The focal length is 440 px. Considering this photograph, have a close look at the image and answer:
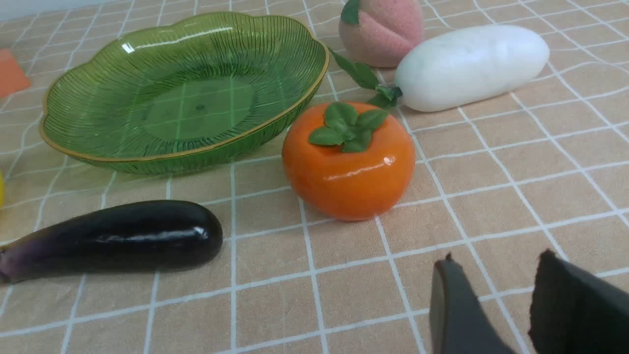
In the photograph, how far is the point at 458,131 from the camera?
0.354 metres

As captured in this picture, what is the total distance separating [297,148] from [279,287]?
0.085 meters

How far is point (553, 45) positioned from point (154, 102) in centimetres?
39.5

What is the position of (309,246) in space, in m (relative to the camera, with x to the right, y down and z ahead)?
(-0.009, 0.039, 0.284)

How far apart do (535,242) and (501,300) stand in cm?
4.9

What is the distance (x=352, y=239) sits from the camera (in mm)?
285

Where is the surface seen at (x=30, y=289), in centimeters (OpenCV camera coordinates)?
(-18.7, 6.7, 28.5)

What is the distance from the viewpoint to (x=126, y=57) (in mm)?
457

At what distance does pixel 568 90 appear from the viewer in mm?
379

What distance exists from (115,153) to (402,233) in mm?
253

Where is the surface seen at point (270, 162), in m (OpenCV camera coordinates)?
(-0.042, -0.018, 0.351)

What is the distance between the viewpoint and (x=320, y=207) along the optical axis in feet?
0.911

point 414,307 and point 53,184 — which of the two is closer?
point 414,307

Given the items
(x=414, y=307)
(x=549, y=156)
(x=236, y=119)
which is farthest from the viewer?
(x=236, y=119)

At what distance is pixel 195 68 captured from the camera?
47.3 cm

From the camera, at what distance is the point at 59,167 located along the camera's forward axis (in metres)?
0.381

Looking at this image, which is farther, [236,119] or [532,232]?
[236,119]

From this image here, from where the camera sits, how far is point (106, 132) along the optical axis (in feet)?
1.319

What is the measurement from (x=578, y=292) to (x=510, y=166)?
0.244 m

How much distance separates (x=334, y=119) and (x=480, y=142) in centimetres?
12.8

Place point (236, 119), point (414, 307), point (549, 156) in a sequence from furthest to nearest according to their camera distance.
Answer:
point (236, 119)
point (549, 156)
point (414, 307)

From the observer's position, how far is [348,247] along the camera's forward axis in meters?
0.281

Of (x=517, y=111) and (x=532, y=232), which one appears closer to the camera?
(x=532, y=232)
